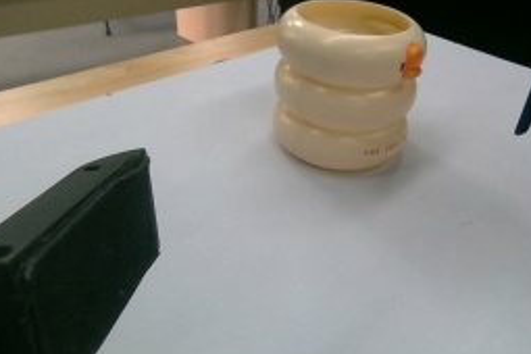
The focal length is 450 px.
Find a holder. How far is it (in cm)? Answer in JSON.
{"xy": [344, 84], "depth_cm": 28.5}
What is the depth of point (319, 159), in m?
0.319
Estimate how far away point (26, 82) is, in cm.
187.9
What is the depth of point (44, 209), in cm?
6.8
